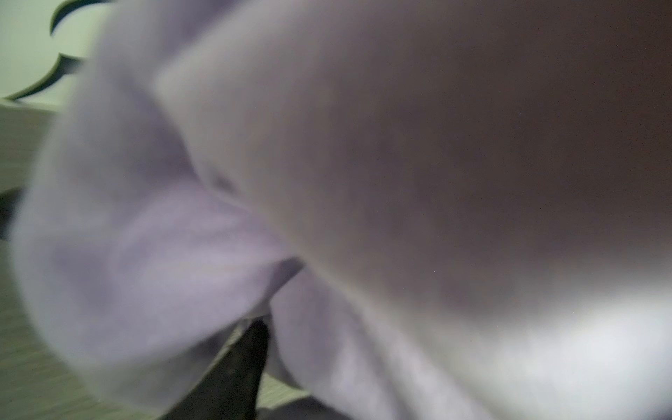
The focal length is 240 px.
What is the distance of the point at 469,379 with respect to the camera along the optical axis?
0.207 feet

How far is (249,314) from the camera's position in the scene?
81mm

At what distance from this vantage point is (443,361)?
6.8cm

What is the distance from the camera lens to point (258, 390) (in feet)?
0.281

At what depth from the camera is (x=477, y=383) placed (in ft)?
0.203

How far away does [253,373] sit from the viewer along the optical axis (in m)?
0.081

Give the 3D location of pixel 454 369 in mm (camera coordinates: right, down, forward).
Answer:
(32, 45, 67)

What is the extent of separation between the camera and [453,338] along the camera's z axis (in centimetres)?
6.6

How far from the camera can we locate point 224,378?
0.065 m

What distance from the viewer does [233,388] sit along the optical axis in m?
0.068

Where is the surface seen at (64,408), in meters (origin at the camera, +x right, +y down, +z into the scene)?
(-0.220, 0.153, 0.187)
